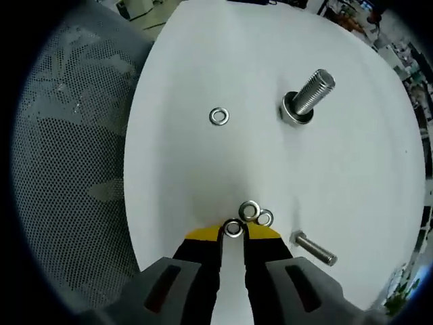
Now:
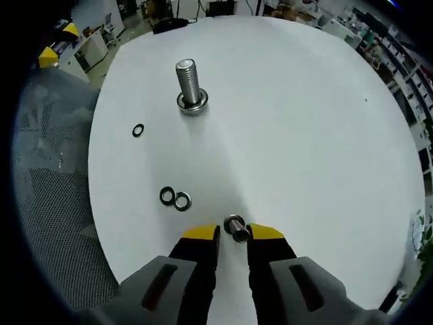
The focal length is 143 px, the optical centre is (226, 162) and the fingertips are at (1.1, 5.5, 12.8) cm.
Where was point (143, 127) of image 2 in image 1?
[226, 115]
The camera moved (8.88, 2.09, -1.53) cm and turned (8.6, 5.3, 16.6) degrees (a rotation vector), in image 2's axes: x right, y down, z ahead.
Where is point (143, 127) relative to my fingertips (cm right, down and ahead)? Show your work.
Same point in image 1: (226, 115)
Lens distortion: too large to triangulate
Estimated depth ~ 16.0 cm
Right of the camera ~ -10.8 cm
Down from the camera ~ -4.6 cm
From the fingertips = (right, down, depth) - fingertips = (-10.8, -4.6, 16.0) - (1.1, 5.5, 12.8) = (-11.9, -10.1, 3.2) cm
Is that point where the fingertips would close? no
